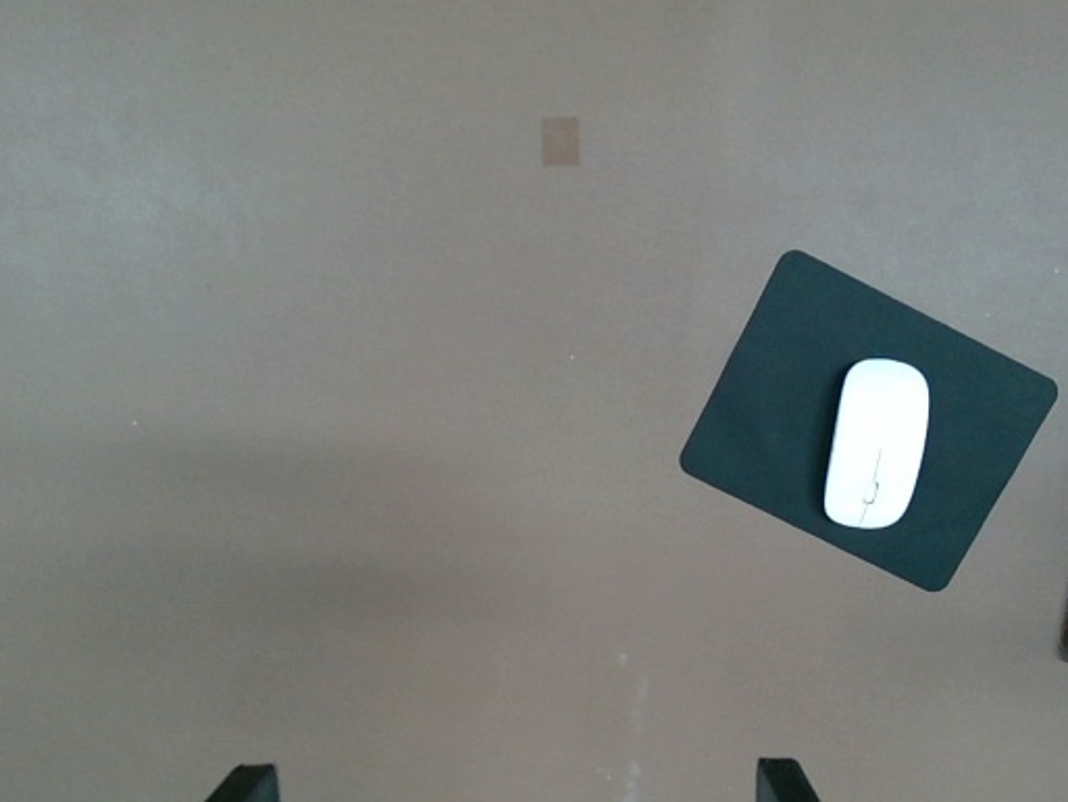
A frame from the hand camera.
Facing the same way as the lens, would the mouse be off to your left or right?
Options: left | right
Answer:
right
For someone standing in front of the camera and facing it, is the mouse to their left or right?
Options: right | left
Answer:
left
